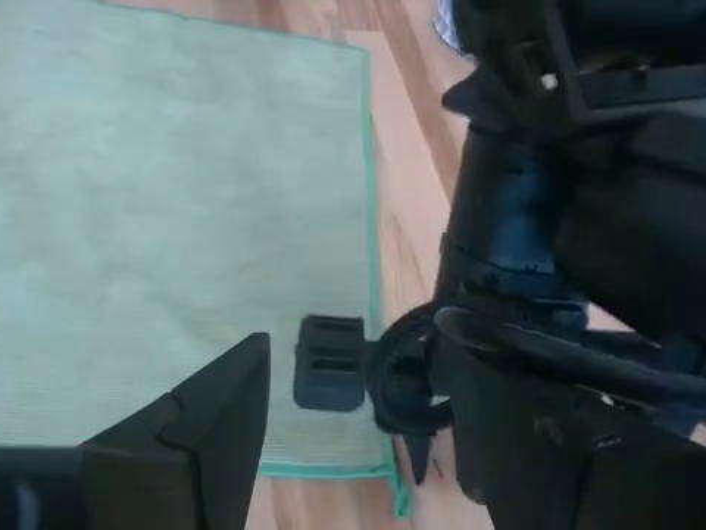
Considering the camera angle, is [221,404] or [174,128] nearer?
[221,404]

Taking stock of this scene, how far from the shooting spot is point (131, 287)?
303mm

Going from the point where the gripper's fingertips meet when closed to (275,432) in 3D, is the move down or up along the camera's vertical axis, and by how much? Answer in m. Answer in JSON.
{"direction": "down", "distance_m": 0.081}

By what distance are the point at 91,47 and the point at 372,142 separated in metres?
0.260

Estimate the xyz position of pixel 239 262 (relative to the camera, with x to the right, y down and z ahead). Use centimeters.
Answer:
(-8.1, -0.2, 33.3)

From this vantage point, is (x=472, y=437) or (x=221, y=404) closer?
(x=221, y=404)

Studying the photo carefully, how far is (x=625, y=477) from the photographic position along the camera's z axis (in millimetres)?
54

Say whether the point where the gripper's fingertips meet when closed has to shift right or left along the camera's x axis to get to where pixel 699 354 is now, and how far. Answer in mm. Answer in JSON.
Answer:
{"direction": "right", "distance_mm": 86}

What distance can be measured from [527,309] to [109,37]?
1.389ft

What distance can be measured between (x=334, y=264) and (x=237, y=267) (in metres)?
0.071

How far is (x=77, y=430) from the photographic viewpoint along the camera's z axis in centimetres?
25.5

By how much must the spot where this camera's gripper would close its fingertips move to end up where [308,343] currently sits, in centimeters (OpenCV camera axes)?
(-2.3, 2.0, 12.7)

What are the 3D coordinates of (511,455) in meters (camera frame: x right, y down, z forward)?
(0.025, 0.030, 0.077)

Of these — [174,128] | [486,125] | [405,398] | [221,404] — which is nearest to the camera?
[221,404]

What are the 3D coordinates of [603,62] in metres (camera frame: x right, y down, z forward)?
(0.076, -0.061, 0.152)

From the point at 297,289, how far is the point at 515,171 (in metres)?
0.192

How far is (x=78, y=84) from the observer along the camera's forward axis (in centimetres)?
37.5

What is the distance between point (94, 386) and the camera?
0.882ft

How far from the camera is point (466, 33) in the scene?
0.551 feet

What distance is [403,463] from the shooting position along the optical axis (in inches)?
11.60

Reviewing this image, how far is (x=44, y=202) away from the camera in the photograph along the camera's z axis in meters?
0.317

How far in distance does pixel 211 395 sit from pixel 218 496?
0.014m

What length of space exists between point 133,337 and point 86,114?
7.75 inches

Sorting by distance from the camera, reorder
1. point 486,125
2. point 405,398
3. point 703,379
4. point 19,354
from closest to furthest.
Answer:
point 703,379 → point 486,125 → point 405,398 → point 19,354

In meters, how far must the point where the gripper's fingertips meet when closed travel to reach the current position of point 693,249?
0.088

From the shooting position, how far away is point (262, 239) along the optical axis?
34.7 cm
